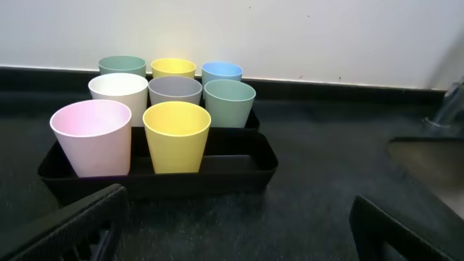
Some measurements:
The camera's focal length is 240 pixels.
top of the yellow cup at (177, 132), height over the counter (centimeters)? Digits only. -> 9.0
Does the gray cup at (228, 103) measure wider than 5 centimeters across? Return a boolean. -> True
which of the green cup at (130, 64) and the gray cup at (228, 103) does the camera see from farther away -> green cup
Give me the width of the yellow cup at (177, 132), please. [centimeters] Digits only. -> 6.1
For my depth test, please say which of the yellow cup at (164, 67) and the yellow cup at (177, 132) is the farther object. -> yellow cup at (164, 67)
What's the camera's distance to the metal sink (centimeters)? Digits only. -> 40.9
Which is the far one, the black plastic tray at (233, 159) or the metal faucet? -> metal faucet
